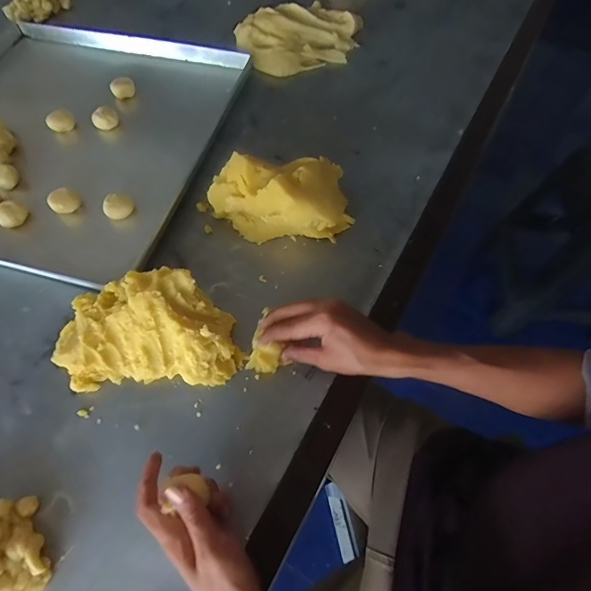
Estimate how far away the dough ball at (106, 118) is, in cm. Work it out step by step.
Edge pixels: (90, 118), (119, 118)
Actual size ~ 4.7 cm
Size in pixels = 119 - 90 = 29 px
Focal length ~ 380 px
Depth = focal length * actual size / size in pixels = 380 * 4.7 / 29 = 61.6 cm
